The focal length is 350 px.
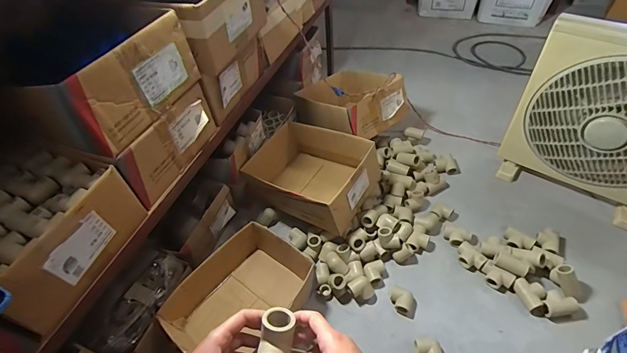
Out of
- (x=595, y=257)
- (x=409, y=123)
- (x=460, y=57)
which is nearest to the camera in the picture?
(x=595, y=257)

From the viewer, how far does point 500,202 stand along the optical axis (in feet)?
3.154

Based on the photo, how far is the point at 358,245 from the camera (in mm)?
825

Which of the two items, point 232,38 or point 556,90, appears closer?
point 232,38

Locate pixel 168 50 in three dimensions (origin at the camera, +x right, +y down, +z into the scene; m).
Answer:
(-0.231, -0.200, 0.553)

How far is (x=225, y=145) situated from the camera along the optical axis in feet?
3.020

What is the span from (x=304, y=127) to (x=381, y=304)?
1.735ft

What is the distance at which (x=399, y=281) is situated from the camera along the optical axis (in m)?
0.822

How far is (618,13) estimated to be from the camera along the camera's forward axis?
4.424ft

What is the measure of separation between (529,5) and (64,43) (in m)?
1.693

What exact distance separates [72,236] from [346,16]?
1.724 meters

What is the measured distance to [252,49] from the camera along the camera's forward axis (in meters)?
0.788

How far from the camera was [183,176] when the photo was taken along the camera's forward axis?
64.5cm

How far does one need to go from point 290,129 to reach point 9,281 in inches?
29.19

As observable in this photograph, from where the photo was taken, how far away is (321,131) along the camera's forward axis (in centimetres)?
100.2

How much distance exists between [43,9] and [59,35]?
0.363 ft

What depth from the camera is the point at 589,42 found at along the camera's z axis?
714mm

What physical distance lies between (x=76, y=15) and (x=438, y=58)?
123.0 centimetres

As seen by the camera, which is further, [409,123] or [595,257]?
[409,123]

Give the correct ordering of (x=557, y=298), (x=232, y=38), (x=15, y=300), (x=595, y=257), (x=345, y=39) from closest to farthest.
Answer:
(x=15, y=300)
(x=232, y=38)
(x=557, y=298)
(x=595, y=257)
(x=345, y=39)

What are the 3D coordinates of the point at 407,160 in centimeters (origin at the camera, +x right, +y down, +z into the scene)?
(27.0, -4.6, 100.1)

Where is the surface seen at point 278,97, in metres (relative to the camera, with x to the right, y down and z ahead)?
(-0.122, -0.271, 1.192)

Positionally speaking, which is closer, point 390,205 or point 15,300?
point 15,300
